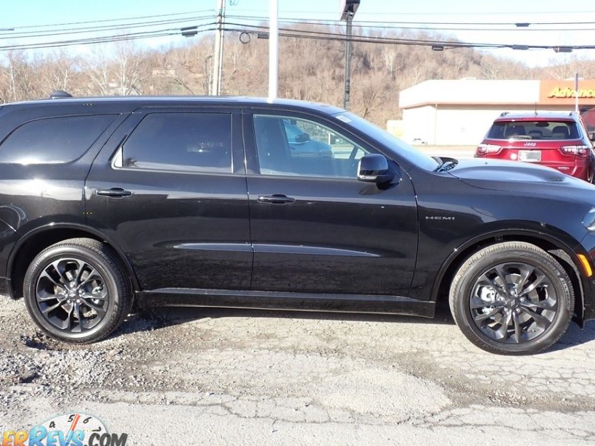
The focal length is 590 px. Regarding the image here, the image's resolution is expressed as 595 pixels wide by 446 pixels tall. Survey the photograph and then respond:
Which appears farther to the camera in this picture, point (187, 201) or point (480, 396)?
point (187, 201)

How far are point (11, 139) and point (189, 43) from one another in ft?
176

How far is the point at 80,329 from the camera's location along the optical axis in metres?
4.54

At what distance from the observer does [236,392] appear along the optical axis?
12.2 ft

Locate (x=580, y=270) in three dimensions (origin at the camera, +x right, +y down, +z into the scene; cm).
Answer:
(200, 33, 423)

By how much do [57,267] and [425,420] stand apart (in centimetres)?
291

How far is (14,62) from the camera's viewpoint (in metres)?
48.5

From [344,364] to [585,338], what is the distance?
1.98 m

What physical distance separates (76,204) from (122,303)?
32.7 inches

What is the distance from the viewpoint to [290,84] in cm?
7902

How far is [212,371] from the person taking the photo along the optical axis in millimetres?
4031

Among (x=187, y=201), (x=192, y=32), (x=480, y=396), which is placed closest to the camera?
(x=480, y=396)

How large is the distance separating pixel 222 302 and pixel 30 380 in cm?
142

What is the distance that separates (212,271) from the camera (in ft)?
14.6

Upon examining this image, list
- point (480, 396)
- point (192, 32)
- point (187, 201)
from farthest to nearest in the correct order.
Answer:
point (192, 32)
point (187, 201)
point (480, 396)

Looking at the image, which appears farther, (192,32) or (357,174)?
(192,32)

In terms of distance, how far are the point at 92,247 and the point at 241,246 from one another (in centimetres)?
115

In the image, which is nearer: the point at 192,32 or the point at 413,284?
the point at 413,284

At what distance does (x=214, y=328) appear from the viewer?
15.9 ft

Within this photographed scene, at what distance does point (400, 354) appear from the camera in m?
4.30

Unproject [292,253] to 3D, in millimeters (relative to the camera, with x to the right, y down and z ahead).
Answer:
(-40, 223, 4326)

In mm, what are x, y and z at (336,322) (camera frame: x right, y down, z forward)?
(321, 824, 4918)

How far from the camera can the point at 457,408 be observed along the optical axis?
354 cm
